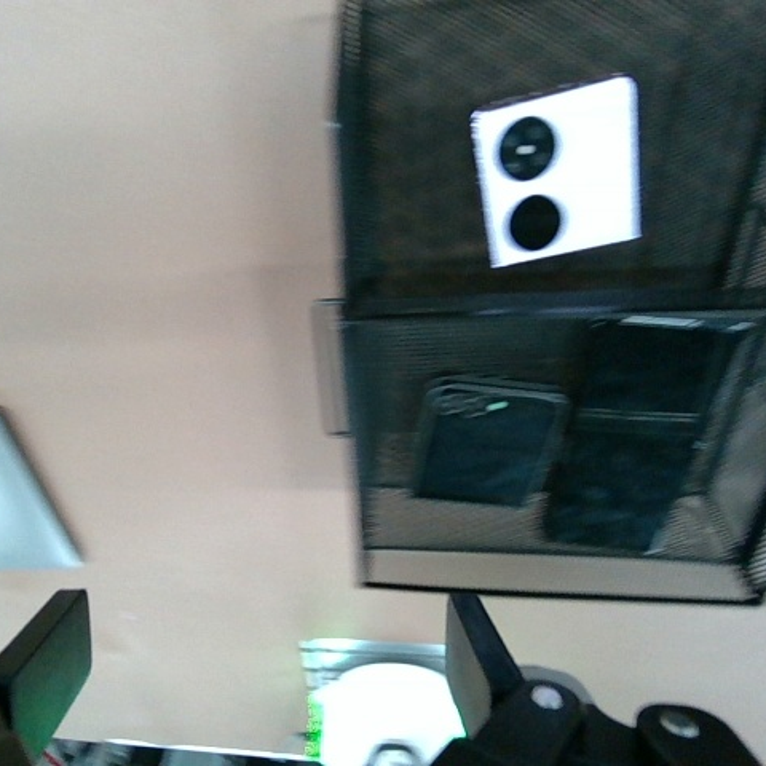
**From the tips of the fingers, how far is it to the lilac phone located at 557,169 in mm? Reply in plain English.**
263 millimetres.

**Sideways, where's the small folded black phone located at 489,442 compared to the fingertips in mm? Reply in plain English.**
Around 111 millimetres right.

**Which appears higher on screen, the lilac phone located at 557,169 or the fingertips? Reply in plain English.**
The lilac phone located at 557,169 is higher in the photo.

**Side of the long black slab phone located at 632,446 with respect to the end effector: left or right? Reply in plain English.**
I'm going with right.

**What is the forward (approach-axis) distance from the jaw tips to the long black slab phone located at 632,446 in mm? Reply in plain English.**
The long black slab phone located at 632,446 is 172 millimetres ahead.

